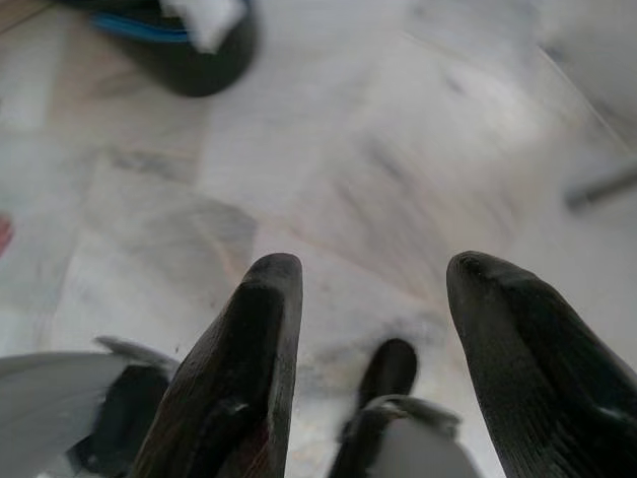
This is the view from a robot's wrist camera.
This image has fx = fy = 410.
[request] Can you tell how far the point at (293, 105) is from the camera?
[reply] about 71.5 centimetres
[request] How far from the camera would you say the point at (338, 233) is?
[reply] about 64.7 centimetres
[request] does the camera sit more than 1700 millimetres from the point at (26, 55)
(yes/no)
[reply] no
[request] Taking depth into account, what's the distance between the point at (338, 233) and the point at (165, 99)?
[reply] about 45.5 centimetres
